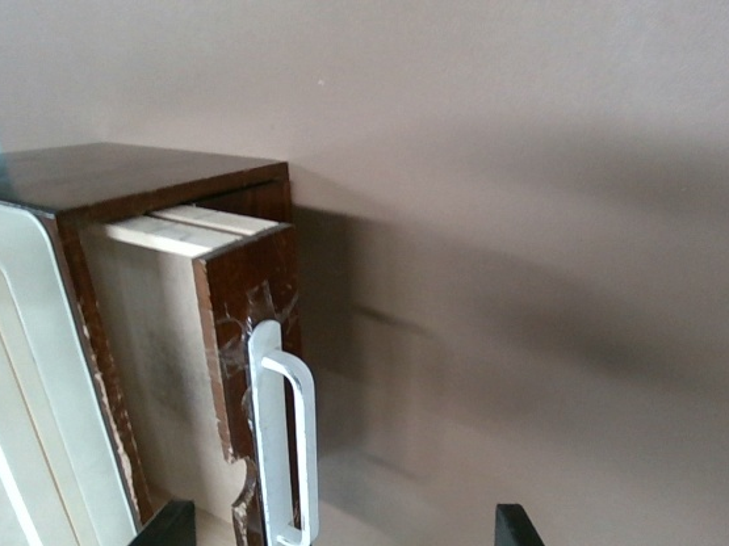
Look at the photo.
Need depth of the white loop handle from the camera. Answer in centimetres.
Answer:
36.2cm
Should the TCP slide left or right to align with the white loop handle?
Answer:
Left
